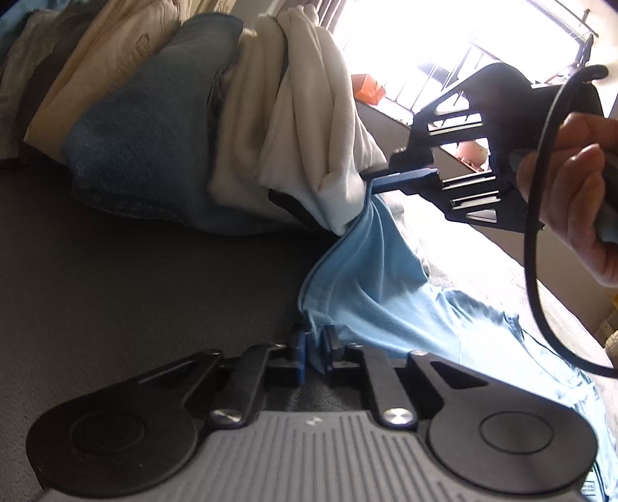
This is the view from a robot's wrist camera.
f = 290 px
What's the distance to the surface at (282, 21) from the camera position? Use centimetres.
Somewhere near 20.1 centimetres.
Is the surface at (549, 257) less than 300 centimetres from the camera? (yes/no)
yes
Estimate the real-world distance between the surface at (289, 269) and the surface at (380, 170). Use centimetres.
Looks like 11.6 centimetres.
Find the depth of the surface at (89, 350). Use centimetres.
9.8 centimetres, roughly.
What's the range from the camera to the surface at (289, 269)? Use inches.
It's roughly 8.3 inches from the lens.
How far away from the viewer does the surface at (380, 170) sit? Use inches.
Roughly 9.4 inches.
